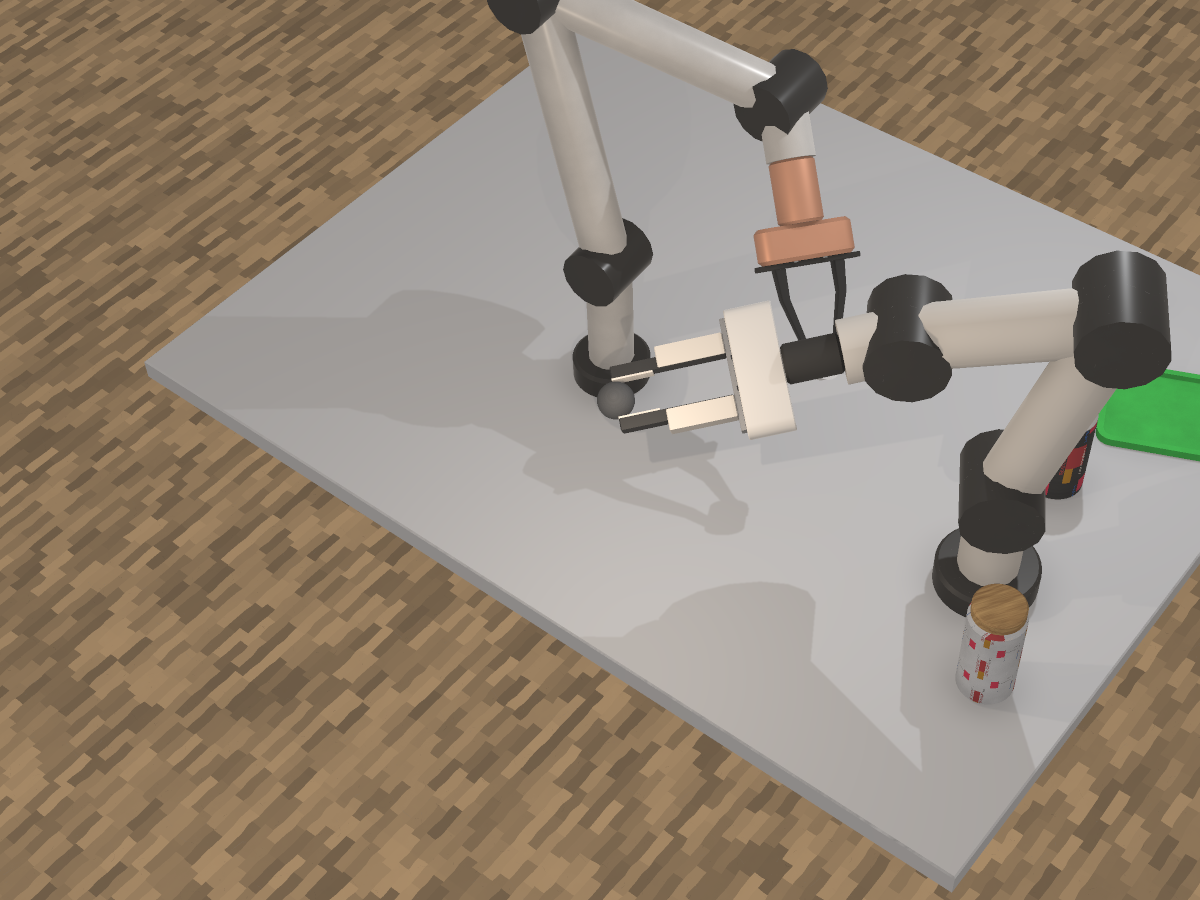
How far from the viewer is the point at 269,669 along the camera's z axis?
9.976 feet

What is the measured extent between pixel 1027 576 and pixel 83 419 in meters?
1.881

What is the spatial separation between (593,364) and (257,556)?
3.384 feet

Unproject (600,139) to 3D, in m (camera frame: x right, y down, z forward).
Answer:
(0.001, -0.343, 2.152)

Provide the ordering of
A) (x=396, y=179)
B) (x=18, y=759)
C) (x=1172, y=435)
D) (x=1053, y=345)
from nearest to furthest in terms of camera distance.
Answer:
(x=1053, y=345) < (x=1172, y=435) < (x=396, y=179) < (x=18, y=759)

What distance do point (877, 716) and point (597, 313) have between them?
58.1cm

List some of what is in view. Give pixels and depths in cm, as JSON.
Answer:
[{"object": "jar", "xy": [992, 644], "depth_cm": 198.0}]

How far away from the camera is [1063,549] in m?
2.200

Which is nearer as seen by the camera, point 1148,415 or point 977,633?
point 977,633

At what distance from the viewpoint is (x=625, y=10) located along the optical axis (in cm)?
204.3

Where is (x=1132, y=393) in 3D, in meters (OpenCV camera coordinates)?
(0.642, -0.068, 2.352)

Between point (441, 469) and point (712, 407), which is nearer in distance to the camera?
point (712, 407)

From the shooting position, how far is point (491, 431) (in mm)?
2345

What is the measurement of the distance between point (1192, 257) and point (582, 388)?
1.675m

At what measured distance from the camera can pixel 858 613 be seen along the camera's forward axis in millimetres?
2149

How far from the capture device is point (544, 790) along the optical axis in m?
2.881

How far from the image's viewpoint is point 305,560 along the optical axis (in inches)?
125.32

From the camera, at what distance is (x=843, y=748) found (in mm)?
2034
